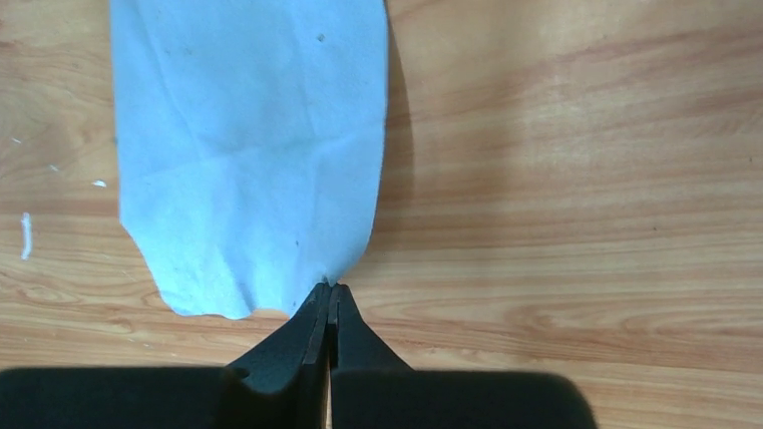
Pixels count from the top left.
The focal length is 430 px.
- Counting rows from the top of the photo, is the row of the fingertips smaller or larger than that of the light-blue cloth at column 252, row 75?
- Larger.
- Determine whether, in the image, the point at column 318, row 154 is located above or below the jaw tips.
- Above.
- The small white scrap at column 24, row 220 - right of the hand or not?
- No.
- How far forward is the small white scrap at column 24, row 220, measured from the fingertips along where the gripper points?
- 7.0 cm.
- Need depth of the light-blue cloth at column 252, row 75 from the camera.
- 15.0 cm.
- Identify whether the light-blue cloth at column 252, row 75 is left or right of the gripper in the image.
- Left.
